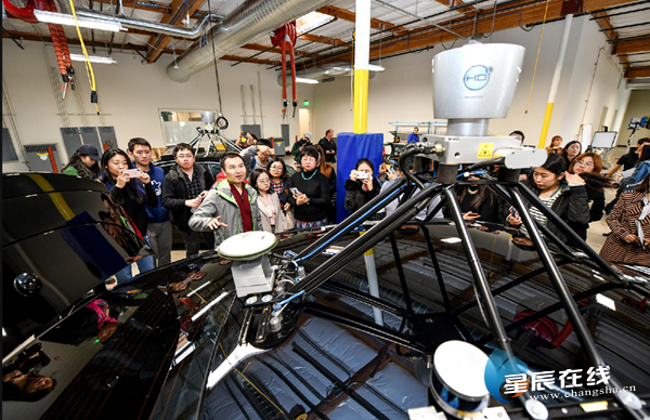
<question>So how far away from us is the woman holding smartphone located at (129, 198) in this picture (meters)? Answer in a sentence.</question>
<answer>In camera coordinates, the woman holding smartphone located at (129, 198) has a depth of 3.07 m.</answer>
